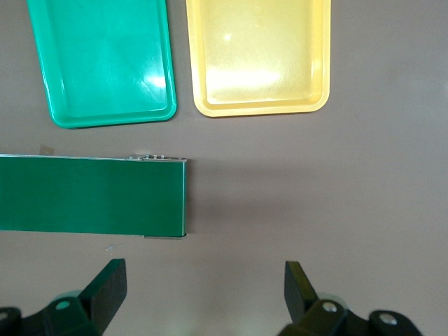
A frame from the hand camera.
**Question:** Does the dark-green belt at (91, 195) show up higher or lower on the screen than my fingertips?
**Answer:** higher

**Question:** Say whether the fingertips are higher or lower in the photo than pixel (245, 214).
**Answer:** lower

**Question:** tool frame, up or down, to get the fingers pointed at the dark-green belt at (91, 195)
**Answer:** down

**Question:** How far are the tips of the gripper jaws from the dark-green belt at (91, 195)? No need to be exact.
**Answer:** 43cm

